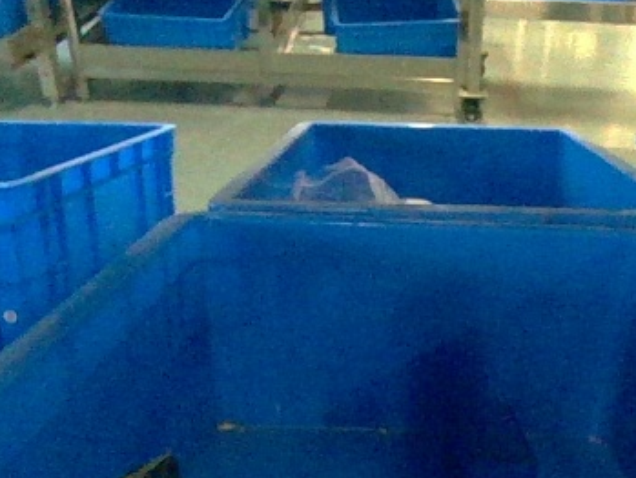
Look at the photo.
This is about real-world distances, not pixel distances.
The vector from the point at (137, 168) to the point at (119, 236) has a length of 10 centimeters.
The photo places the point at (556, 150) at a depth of 92 centimeters.
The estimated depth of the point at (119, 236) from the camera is 82 centimeters.
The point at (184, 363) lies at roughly 47 centimeters from the camera.
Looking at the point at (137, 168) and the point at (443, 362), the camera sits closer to the point at (443, 362).
